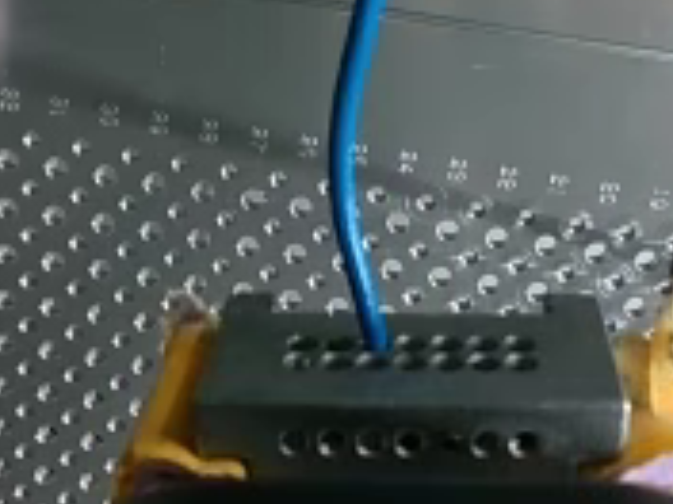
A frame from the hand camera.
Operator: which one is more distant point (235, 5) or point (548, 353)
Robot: Point (235, 5)
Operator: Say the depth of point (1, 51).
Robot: Roughly 0.463 m
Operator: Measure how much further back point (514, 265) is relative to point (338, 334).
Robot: Roughly 0.337 m
